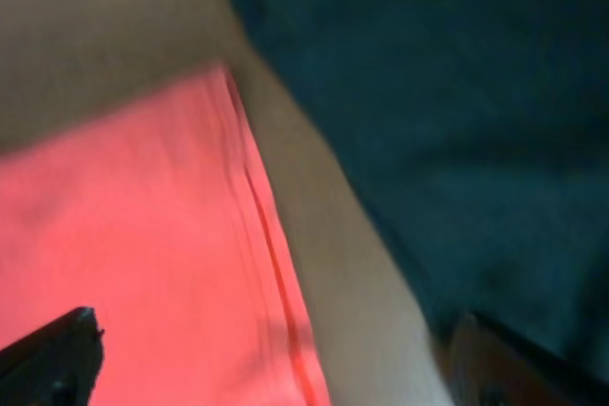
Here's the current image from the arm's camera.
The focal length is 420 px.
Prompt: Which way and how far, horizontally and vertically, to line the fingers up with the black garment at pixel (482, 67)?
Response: right 98 mm / up 38 mm

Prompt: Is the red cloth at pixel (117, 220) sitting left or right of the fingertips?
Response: left

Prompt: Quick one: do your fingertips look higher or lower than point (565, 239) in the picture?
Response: lower

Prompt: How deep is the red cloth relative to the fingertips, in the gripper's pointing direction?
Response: about 131 mm

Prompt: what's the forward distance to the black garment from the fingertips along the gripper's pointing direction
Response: about 131 mm

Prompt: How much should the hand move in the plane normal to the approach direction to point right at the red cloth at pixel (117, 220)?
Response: left 91 mm / down 47 mm

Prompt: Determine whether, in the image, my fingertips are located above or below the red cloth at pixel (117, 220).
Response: below

